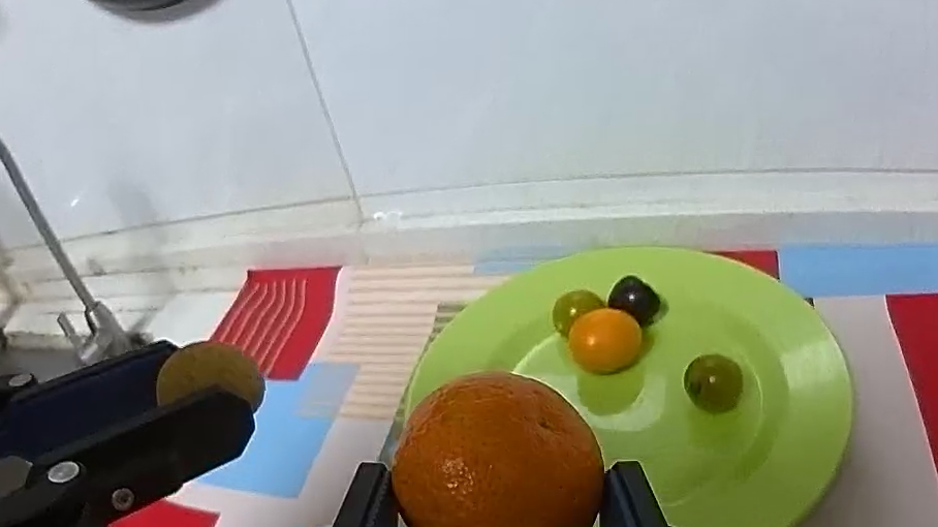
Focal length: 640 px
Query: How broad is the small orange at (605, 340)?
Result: roughly 3.8 centimeters
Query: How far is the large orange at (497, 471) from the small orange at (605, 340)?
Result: roughly 21.8 centimeters
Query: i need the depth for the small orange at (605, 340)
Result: roughly 31.4 centimeters
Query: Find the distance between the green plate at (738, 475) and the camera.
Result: roughly 25.8 centimeters
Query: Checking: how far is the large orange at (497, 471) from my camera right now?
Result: roughly 10.3 centimeters
